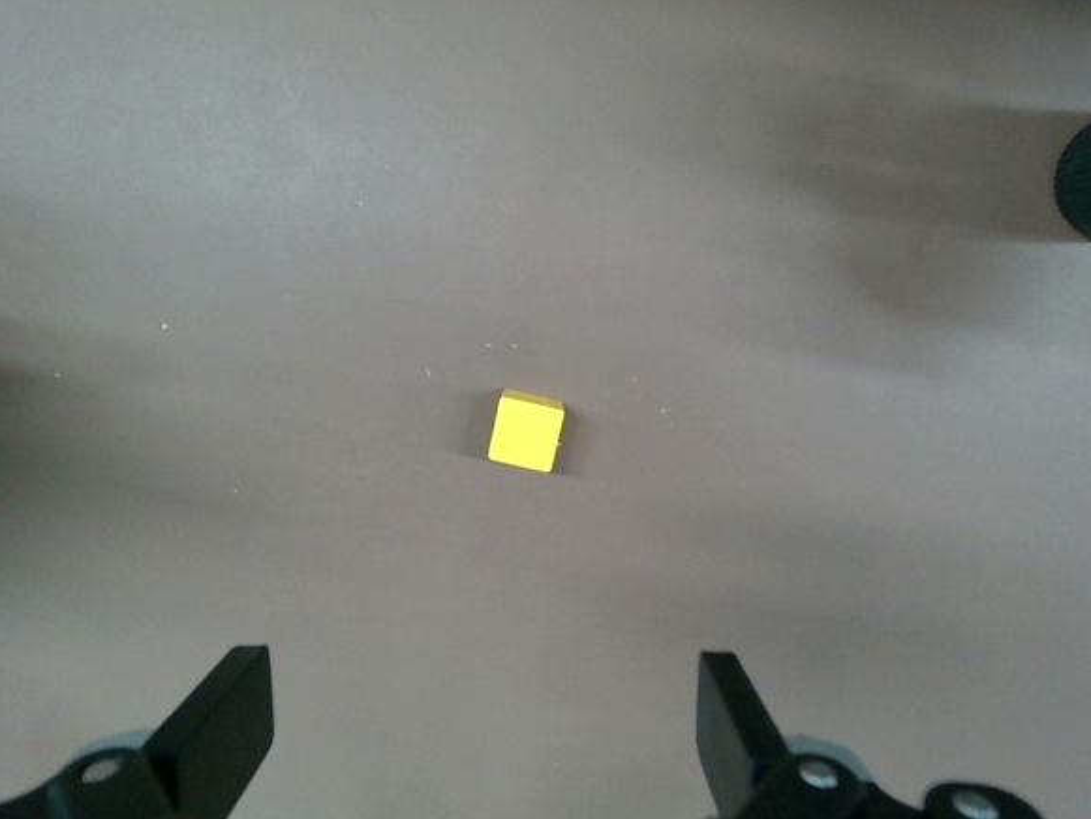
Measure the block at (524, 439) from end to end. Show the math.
True size ≈ 5.7 cm
Edges: (518, 466), (535, 395)
Size in pixels = sqrt((535 - 518)^2 + (466 - 395)^2) = 73 px
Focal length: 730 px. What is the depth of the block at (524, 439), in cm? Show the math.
Depth = focal length * true size / size in pixels = 730 * 5.7 / 73 = 57.0 cm
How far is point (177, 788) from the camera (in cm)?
11.4
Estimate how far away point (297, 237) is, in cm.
57.8
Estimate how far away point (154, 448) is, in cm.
60.8
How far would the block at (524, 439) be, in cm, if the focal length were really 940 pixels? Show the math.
Depth = focal length * true size / size in pixels = 940 * 5.7 / 73 = 73.4 cm
